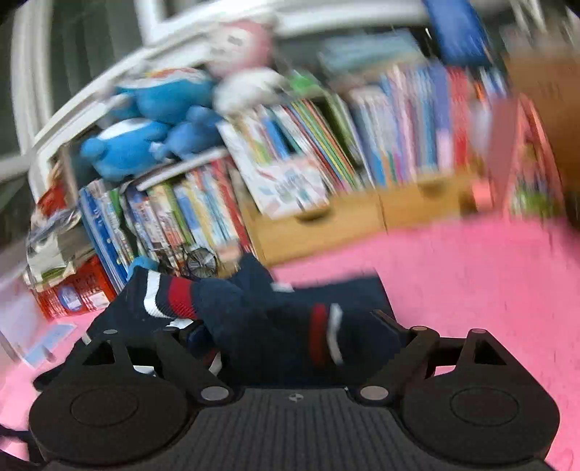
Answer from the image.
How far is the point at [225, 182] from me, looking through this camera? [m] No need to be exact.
0.47 m.
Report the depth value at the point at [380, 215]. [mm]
473 mm.
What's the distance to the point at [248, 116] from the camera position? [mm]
471 mm.
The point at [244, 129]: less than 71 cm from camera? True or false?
True.
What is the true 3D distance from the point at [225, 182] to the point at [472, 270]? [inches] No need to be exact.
17 in.
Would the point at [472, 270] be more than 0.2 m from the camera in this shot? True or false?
True.
